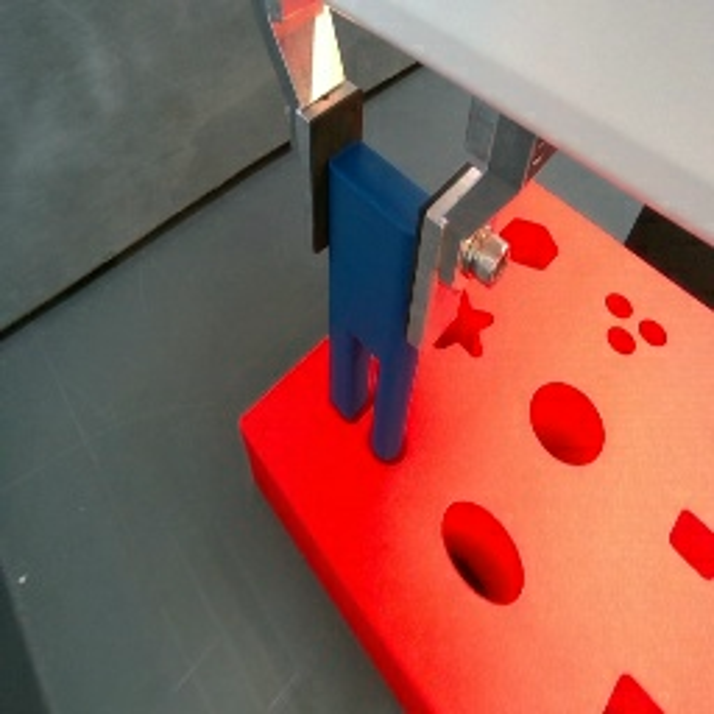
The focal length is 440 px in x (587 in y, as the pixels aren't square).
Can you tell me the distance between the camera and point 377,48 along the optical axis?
1.387ft

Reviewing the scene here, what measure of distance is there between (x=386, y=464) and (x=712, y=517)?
14.4 cm

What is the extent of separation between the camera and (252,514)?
0.239m

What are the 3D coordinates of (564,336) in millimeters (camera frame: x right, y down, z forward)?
(117, -10, 235)

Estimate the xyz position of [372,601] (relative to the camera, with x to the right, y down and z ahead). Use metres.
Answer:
(0.009, 0.072, 0.173)

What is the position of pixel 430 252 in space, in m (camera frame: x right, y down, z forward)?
(0.021, -0.021, 0.111)

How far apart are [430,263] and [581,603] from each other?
13.1cm

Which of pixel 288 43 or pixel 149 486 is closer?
pixel 288 43

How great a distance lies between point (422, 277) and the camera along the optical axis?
4.66 inches

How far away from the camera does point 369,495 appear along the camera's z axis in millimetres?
193

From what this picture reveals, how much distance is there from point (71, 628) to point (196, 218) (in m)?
0.227

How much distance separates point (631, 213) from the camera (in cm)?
35.8

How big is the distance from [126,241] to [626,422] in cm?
33.0

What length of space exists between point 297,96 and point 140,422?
19.7cm

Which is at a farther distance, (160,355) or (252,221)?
(252,221)

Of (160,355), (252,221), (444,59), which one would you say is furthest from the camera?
(252,221)

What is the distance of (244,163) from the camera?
363 millimetres

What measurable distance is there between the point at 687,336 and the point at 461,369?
5.06 inches

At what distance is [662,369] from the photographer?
0.226 metres

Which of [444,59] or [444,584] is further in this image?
[444,584]

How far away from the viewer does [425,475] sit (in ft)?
0.648

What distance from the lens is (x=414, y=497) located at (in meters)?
0.192

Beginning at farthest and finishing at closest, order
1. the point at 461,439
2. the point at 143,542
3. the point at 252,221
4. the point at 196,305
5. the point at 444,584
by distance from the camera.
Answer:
the point at 252,221 > the point at 196,305 > the point at 143,542 > the point at 461,439 > the point at 444,584
